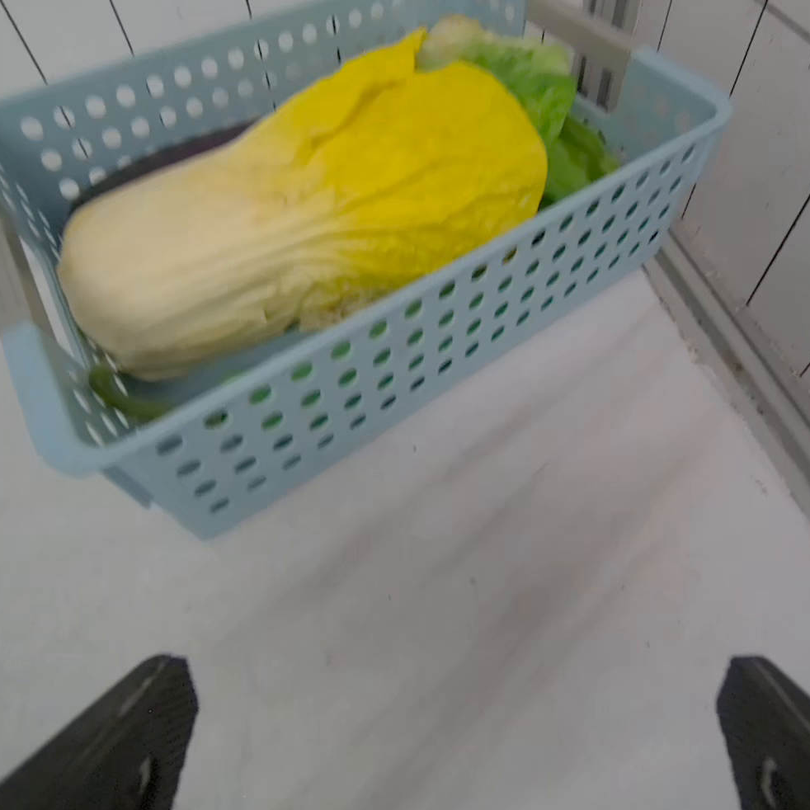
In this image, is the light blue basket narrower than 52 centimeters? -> Yes.
